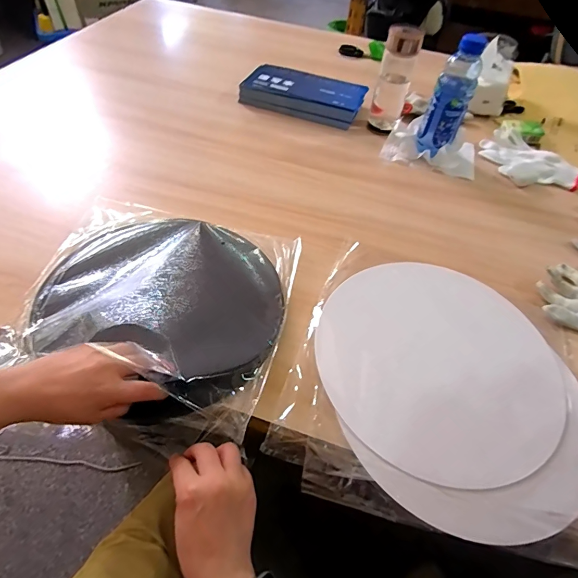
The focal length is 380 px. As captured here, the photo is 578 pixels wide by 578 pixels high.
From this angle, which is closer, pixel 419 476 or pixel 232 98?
pixel 419 476

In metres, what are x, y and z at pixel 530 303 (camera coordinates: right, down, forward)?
(0.356, 0.022, 0.559)

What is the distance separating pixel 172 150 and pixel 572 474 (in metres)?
0.760

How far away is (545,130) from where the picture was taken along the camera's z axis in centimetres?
84.0

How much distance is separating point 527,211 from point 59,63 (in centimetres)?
105.7

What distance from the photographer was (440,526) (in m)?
0.355

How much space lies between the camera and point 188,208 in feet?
2.113

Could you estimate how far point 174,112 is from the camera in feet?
2.672

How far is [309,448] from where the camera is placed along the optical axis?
40.1 centimetres

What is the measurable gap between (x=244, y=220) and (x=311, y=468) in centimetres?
40.1

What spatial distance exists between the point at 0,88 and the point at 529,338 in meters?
1.092

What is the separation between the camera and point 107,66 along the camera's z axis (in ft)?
2.904

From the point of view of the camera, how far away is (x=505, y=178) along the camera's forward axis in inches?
29.30

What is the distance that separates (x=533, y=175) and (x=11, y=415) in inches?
34.98

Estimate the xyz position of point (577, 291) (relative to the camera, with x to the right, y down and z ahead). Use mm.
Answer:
(422, 3, 554)

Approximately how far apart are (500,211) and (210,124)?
599 mm

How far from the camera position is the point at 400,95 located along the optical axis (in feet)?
2.536

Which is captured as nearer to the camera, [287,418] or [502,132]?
[287,418]

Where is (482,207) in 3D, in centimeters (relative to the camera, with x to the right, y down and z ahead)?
(35.4, -14.9, 69.3)

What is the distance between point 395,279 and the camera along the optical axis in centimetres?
55.2

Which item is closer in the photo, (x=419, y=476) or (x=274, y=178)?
(x=419, y=476)

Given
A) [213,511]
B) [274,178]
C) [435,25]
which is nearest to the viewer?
[213,511]

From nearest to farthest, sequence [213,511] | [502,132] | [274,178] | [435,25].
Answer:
[213,511] < [274,178] < [502,132] < [435,25]
